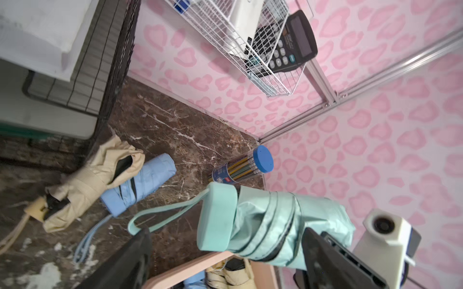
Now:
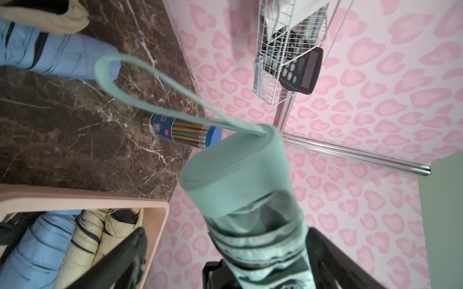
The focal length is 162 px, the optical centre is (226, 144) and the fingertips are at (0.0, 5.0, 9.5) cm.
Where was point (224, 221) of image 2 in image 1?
[234, 244]
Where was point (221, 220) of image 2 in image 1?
[232, 245]
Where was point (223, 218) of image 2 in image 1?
[231, 243]
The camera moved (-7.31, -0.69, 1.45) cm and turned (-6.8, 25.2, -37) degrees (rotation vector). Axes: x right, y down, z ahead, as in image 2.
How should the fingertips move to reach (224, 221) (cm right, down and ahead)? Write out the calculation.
Same point in image 1: (234, 244)
Lens distortion: small
Without the rotation = (234, 244) rotated by (6.8, -25.2, 37) degrees = (101, 194)
Disparity in x = 101 − 224 = -123 px
Pixels from centre = 101 − 226 = -125 px
Depth = (focal length × move right − pixels from centre × move ahead) ÷ disparity = (162 × (-7.31) − (-125) × 1.45) ÷ (-123) = (-1184.22 − (-181.25)) ÷ (-123) = -1002.97 ÷ (-123) = 8.2 cm
Right of the camera ≈ -0.1 cm
Down from the camera ≈ 3.6 cm
From the fingertips = (right, down, depth) − fingertips = (-0.1, 3.6, 8.2) − (0.0, 5.0, 9.5) = (-0.1, -1.4, -1.3) cm
Between the fingers? no
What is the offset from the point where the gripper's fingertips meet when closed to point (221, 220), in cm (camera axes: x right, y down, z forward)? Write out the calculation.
Same point in image 1: (232, 245)
Lens distortion: small
Without the rotation = (232, 245) rotated by (6.8, -25.2, 37) degrees = (98, 194)
Disparity in x = 98 − 221 = -123 px
Pixels from centre = 98 − 226 = -128 px
Depth = (focal length × move right − pixels from centre × move ahead) ÷ disparity = (162 × (-7.31) − (-128) × 1.45) ÷ (-123) = (-1184.22 − (-185.6)) ÷ (-123) = -998.62 ÷ (-123) = 8.1 cm
Right of the camera ≈ -0.3 cm
Down from the camera ≈ 3.6 cm
From the fingertips = (right, down, depth) − fingertips = (-0.3, 3.6, 8.1) − (0.0, 5.0, 9.5) = (-0.3, -1.4, -1.4) cm
Between the fingers? no
